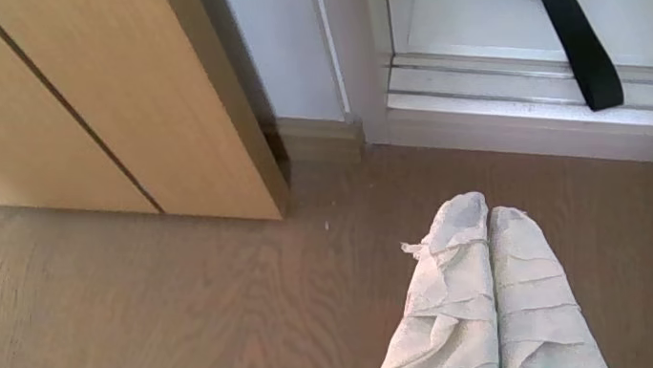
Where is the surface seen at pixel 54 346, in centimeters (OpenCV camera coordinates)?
(-32.8, 20.0, 79.6)

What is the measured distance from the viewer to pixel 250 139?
0.69 meters

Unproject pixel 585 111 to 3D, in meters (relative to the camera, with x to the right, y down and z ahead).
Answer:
(0.334, -0.095, 0.766)

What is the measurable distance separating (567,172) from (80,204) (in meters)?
0.64

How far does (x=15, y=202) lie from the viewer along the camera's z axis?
868 millimetres

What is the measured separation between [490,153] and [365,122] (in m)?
0.18

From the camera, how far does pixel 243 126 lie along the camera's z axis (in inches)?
25.91

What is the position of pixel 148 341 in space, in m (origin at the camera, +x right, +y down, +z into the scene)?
(-0.213, 0.193, 0.777)

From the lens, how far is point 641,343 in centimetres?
67.0

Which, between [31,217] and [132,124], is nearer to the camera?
[132,124]

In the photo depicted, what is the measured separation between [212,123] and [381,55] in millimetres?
241

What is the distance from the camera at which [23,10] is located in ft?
1.75

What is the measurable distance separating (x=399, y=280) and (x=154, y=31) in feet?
1.32

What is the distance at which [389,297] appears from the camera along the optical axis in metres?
0.75

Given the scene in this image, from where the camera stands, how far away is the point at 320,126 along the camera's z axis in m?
0.83

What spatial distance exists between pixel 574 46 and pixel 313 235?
425mm

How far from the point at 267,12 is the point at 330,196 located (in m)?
0.27

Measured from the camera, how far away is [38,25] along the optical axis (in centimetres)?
54.5

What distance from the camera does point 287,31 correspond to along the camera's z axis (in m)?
0.69
